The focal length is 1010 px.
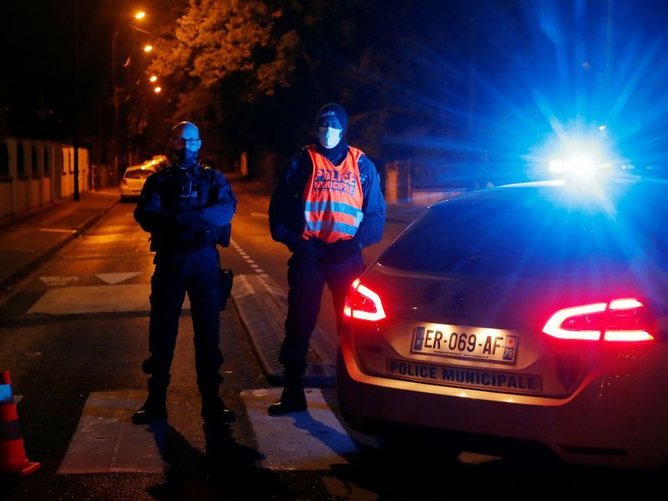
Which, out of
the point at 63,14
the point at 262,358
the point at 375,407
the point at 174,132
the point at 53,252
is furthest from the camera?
the point at 63,14

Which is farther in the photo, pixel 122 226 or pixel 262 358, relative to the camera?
pixel 122 226

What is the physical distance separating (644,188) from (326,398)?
278 cm

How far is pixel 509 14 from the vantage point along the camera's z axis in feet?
110

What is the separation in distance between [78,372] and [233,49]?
30480 mm

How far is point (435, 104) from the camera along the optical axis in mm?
37339

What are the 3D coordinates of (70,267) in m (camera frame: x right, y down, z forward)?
(-4.44, 0.29, 16.98)

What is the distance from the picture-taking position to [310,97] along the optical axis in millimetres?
42512

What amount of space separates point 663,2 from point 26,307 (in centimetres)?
1630

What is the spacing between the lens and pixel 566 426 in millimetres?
4209

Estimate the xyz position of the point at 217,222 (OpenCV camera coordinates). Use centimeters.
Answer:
(-73, -17, 626)

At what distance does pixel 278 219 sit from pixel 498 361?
2285mm

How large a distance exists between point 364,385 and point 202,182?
2.11 meters

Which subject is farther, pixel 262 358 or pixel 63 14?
pixel 63 14

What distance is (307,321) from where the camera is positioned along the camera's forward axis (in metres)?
6.36

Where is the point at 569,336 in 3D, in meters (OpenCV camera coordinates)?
(1.00, 0.36, 4.25)

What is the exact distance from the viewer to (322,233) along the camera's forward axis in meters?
6.25

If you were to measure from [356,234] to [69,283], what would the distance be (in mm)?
9013

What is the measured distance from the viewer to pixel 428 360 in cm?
460

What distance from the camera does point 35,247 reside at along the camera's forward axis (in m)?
19.7

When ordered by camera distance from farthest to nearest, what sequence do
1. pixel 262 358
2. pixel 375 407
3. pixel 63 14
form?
pixel 63 14
pixel 262 358
pixel 375 407

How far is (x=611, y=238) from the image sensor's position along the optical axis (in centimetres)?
460

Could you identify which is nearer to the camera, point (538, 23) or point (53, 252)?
point (53, 252)
